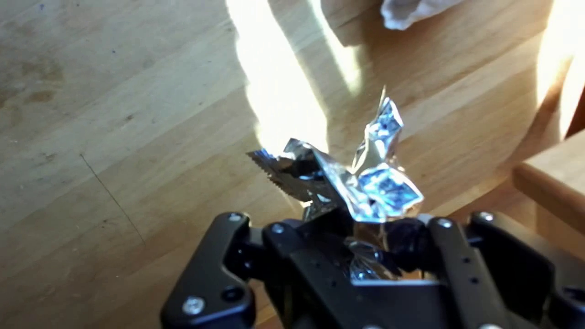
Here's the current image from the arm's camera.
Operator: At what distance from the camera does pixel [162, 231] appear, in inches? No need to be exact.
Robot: 14 inches
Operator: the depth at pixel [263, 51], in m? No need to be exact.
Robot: 0.28 metres
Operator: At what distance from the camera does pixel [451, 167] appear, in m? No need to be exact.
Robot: 0.40 metres
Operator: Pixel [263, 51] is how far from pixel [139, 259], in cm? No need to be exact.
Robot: 25 centimetres
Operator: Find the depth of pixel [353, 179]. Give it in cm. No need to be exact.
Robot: 14 centimetres
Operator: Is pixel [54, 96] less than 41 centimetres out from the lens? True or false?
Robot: true
